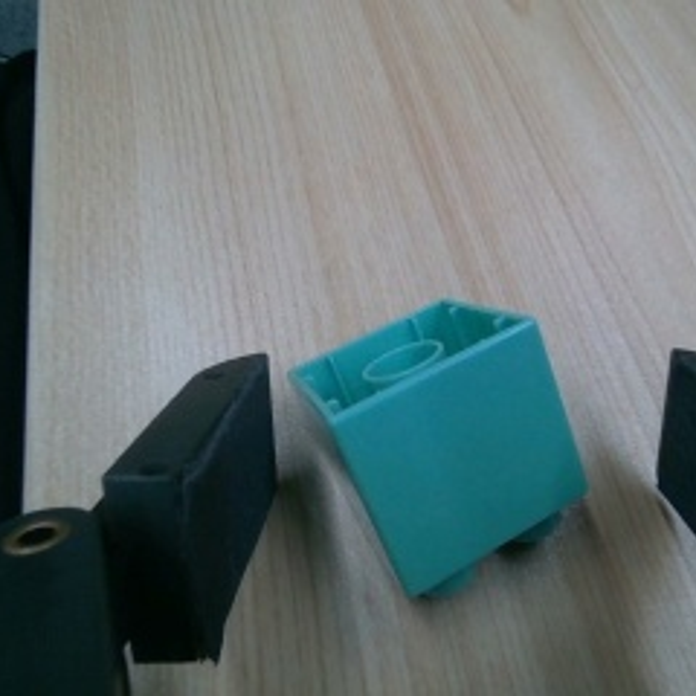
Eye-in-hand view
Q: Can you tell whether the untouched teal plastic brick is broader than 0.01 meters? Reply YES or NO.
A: YES
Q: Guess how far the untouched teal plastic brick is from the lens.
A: 0.086 meters
